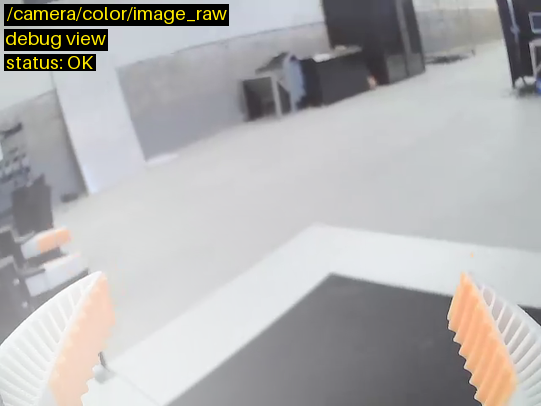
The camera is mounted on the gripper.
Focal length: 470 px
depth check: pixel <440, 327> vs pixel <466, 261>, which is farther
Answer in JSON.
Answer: {"result": "pixel <466, 261>"}
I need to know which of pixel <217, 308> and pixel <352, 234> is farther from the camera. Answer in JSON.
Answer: {"result": "pixel <352, 234>"}
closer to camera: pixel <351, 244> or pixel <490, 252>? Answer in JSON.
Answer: {"result": "pixel <490, 252>"}
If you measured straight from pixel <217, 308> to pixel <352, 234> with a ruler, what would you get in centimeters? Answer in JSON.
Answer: {"result_cm": 45.7}
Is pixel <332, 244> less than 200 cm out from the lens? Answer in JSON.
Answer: {"result": true}
